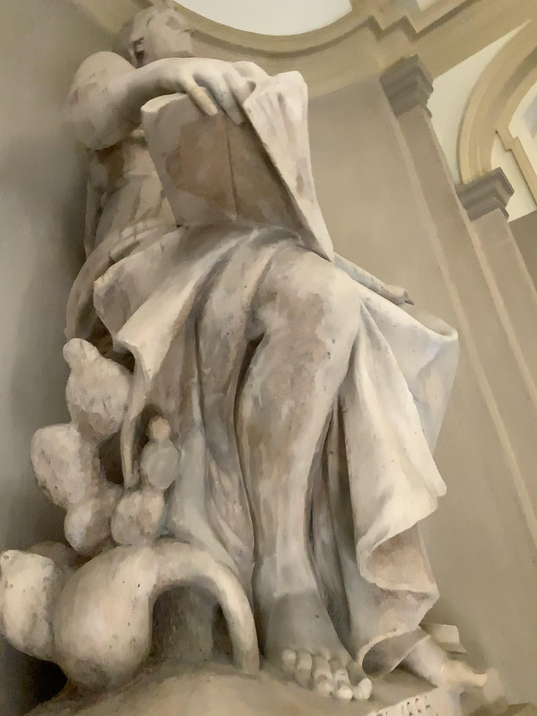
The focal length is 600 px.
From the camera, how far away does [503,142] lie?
4.01 meters

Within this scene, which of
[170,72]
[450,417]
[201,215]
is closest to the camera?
[170,72]

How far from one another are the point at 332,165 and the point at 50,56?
1821 millimetres

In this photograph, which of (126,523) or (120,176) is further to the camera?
(120,176)

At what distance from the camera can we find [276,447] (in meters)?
1.49

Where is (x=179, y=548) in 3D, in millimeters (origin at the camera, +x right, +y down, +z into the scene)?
(-221, 469, 1461)

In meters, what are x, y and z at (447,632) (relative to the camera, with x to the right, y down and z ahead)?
(0.53, 0.82, 1.77)

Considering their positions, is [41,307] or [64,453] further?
[41,307]

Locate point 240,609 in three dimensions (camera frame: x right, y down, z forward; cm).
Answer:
(-7, 60, 141)

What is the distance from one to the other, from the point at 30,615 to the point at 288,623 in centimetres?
63

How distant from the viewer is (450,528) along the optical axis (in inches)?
115

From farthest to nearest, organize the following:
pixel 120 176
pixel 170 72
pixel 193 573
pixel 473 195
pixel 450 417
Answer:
pixel 473 195, pixel 450 417, pixel 120 176, pixel 170 72, pixel 193 573

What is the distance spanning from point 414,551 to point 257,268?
0.81 meters

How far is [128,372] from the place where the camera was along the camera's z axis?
57.9 inches

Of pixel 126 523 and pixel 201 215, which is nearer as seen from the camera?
pixel 126 523

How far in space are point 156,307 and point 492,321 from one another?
2.49m

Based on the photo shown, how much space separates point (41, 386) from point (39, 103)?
1410 millimetres

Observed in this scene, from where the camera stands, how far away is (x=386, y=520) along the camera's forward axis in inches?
52.6

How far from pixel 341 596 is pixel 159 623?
1.59 ft

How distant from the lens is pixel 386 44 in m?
4.30

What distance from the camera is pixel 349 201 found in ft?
12.6

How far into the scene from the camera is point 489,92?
4.06 metres

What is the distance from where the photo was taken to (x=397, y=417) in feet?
5.01
